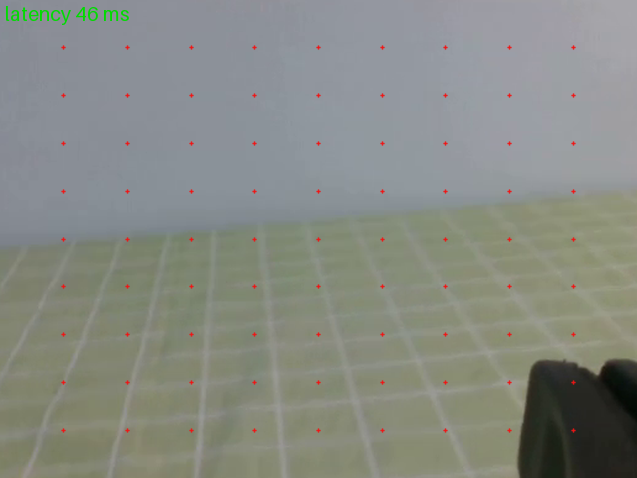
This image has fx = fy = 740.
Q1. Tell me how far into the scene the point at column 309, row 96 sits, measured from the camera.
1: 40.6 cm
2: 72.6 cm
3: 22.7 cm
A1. 2

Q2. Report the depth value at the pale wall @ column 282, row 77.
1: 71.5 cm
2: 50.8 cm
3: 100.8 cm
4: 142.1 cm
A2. 1

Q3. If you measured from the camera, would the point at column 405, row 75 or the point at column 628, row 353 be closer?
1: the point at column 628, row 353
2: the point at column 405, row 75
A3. 1

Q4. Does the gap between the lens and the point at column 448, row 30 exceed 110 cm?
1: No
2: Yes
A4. 1

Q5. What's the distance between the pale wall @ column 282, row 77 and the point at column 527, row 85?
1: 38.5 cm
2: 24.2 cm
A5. 2

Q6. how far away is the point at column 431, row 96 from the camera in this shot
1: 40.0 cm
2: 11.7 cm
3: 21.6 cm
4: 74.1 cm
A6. 4

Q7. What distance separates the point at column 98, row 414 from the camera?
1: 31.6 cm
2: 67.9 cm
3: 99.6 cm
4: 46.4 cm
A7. 4

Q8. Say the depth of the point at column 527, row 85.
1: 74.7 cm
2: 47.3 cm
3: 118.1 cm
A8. 1

